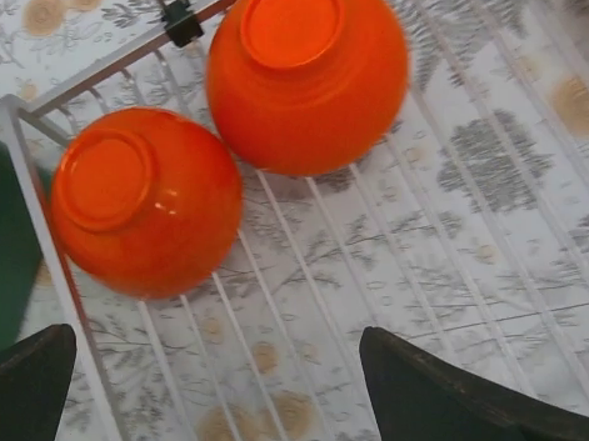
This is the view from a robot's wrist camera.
the orange bowl near [146, 195] width, estimated: 0.096 m
the orange bowl near [146, 195] observed depth: 0.230 m
